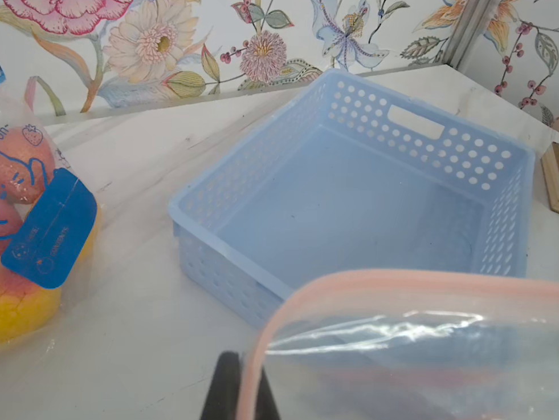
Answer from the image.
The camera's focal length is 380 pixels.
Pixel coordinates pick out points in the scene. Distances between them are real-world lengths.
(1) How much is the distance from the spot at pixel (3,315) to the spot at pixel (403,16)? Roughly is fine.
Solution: 0.77 m
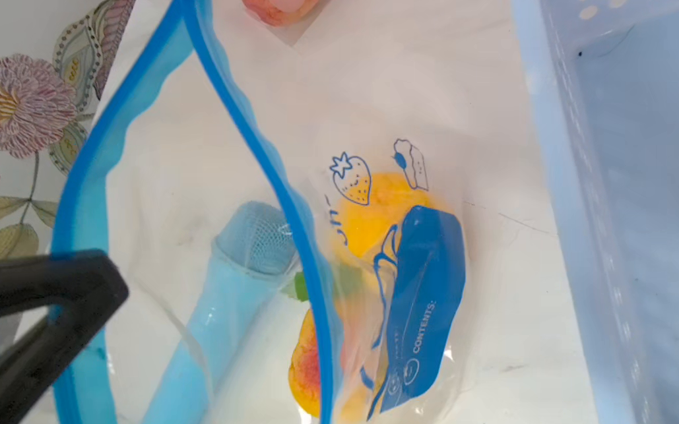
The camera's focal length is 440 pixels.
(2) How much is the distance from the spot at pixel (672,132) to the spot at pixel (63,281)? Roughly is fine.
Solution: 0.24 m
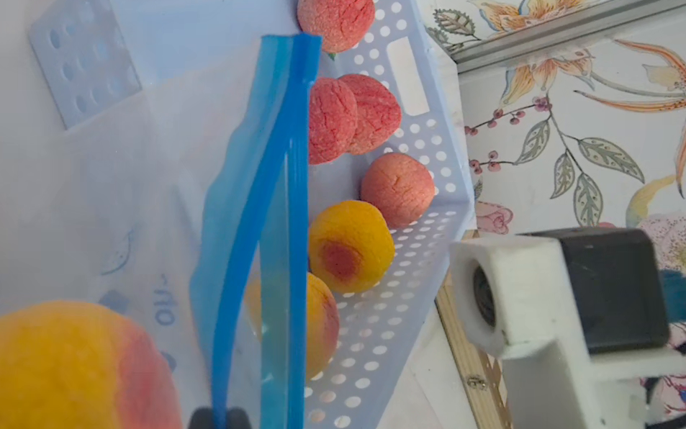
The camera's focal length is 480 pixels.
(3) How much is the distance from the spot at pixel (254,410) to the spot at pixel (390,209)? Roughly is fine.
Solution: 0.32 m
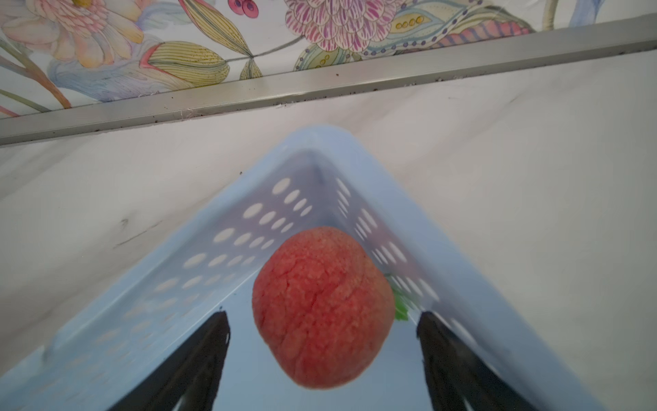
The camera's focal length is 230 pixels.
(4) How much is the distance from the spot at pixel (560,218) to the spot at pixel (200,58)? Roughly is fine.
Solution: 0.28 m
